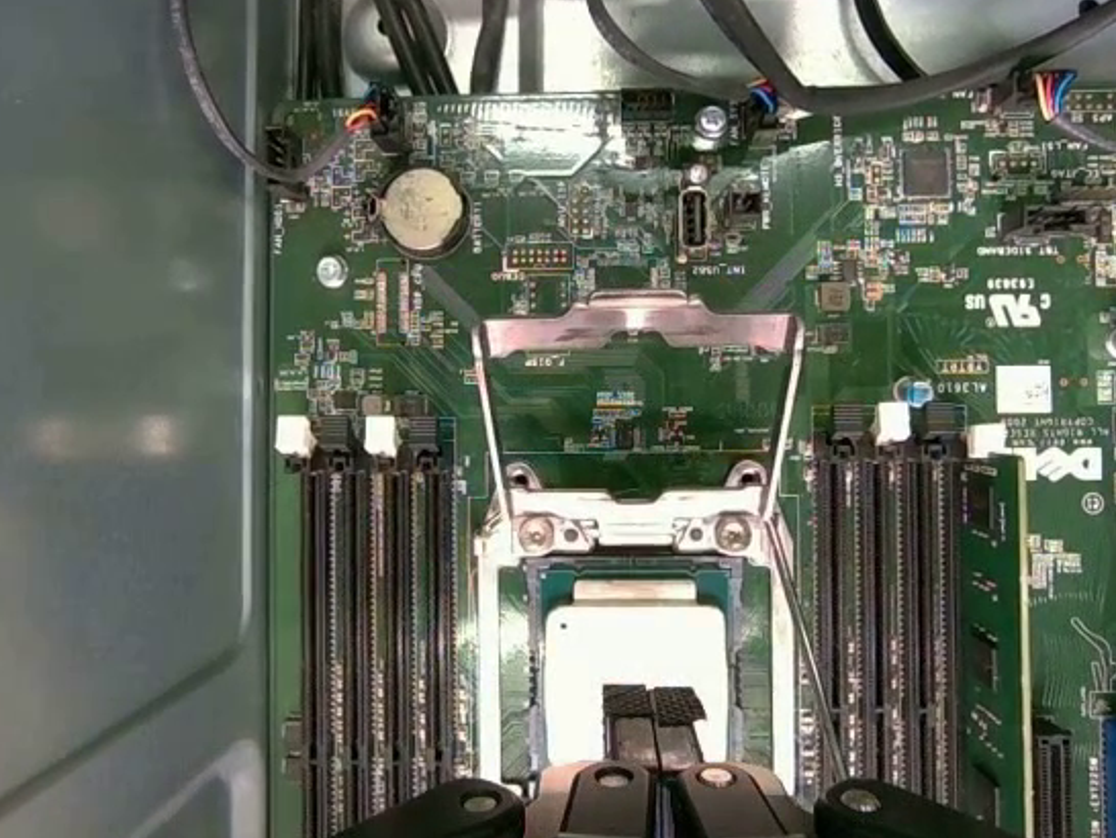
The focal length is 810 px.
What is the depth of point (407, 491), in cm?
19.5
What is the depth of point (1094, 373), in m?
0.19
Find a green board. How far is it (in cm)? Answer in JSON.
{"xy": [871, 238], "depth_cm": 19.6}
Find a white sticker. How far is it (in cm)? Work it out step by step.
Pixel: (1023, 385)
Edges: (996, 389), (1051, 389)
Apparent span = 1051 − 996 = 55 px
True span ≈ 1.3 cm
Depth = focal length × true span ÷ apparent span = 810 × 1.3 ÷ 55 = 19.1 cm
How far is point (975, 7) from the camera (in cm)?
21.0
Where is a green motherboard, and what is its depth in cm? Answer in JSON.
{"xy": [990, 493], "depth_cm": 17.2}
